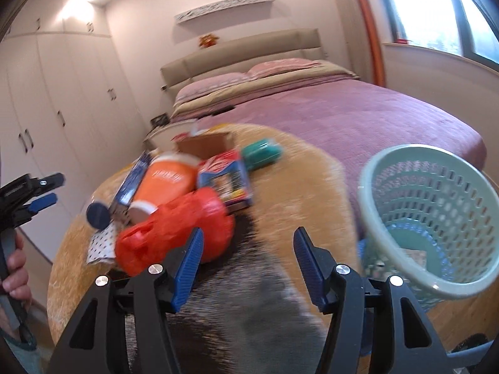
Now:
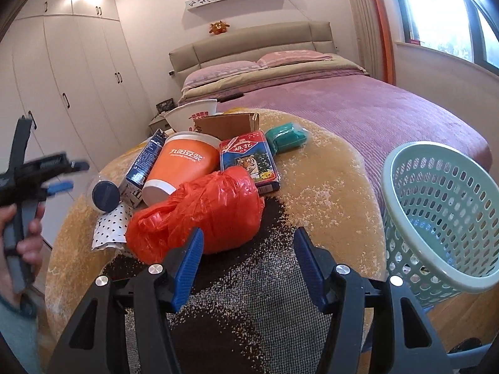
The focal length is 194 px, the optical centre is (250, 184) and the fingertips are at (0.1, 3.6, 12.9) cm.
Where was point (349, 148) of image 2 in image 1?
[323, 160]
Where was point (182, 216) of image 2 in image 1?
[157, 235]
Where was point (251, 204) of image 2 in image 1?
[217, 223]
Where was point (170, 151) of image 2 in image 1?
[153, 172]
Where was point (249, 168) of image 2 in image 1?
[222, 187]
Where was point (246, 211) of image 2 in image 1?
[213, 229]
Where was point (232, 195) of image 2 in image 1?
[199, 215]
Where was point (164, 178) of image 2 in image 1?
[147, 199]
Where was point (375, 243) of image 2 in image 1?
[344, 255]
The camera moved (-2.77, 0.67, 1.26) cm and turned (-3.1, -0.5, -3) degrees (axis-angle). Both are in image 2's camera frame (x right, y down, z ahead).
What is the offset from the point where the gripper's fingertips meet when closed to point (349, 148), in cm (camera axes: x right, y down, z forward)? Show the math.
Same point in image 1: (323, 160)
Lens distortion: too large to triangulate
Depth: about 23.1 cm
Right of the camera: about 13.1 cm
Down from the camera: about -4.8 cm
From the fingertips = (right, down, depth) - fingertips = (13.1, -4.8, 23.1) - (0.1, 3.6, 12.9) = (13.0, -8.4, 10.2) cm
Between the fingers? no
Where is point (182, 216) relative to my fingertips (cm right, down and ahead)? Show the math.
Same point in image 1: (157, 235)
Lens distortion: too large to triangulate
Depth: about 12.9 cm
Right of the camera: about -4.8 cm
Down from the camera: about 2.2 cm
From the fingertips = (right, down, depth) - fingertips = (-4.8, 2.2, 12.9) - (0.1, 3.6, 12.9) = (-4.9, -1.4, 0.0) cm
Between the fingers? maybe
